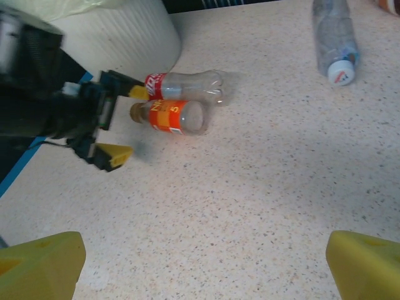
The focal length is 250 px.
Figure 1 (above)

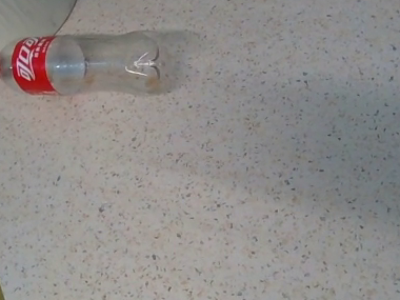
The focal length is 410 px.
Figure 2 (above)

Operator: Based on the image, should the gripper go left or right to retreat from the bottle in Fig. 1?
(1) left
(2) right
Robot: 1
